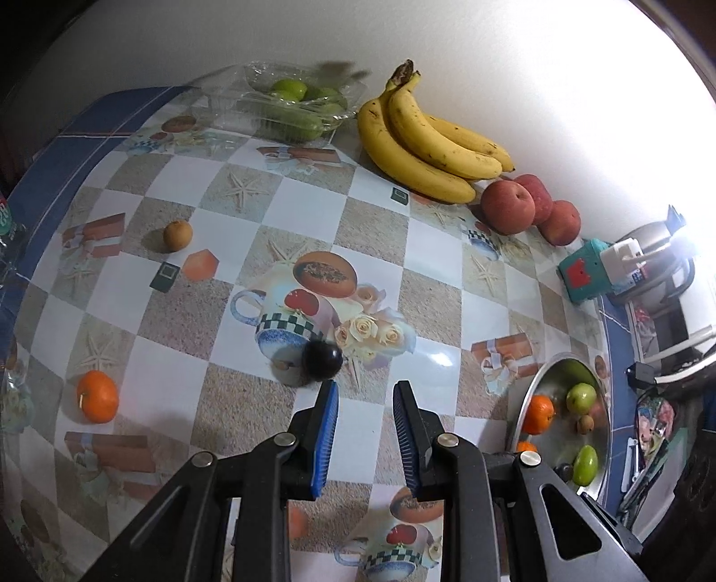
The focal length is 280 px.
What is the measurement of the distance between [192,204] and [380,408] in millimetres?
242

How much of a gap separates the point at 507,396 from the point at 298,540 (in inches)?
8.97

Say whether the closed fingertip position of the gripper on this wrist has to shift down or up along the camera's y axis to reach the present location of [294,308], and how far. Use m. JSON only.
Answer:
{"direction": "up", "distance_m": 0.040}

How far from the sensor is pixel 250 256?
207 mm

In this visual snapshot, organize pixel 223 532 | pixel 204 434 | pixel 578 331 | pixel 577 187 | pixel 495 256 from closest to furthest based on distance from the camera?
pixel 223 532 < pixel 204 434 < pixel 495 256 < pixel 578 331 < pixel 577 187

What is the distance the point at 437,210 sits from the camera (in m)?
0.294

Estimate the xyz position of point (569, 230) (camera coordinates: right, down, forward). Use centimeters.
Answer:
(33.3, -13.6, 33.5)

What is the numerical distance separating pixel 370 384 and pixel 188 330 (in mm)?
144

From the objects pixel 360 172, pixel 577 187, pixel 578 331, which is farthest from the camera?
pixel 577 187

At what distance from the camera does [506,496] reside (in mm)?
63

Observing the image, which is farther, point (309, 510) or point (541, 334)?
point (541, 334)

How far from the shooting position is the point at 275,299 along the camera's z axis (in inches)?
7.97

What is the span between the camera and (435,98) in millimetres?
288

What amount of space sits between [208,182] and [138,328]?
151 millimetres

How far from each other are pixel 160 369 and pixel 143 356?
19mm

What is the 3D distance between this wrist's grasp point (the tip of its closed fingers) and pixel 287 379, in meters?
0.078

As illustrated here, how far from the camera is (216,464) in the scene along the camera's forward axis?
6.2 cm

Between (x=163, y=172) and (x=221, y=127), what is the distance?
0.102 metres

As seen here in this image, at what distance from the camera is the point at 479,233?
0.306 meters

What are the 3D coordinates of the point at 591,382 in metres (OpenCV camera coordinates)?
(0.300, 0.088, 0.260)

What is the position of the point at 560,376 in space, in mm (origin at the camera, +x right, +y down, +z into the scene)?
(237, 73, 262)

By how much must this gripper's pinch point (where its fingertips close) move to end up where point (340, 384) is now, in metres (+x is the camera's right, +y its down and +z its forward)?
(-0.016, 0.016, 0.066)

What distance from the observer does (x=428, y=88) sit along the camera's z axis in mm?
278

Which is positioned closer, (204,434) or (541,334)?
(204,434)

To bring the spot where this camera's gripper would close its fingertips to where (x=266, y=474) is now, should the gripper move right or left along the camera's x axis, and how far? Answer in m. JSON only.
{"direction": "left", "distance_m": 0.025}

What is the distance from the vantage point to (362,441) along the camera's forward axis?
0.612ft
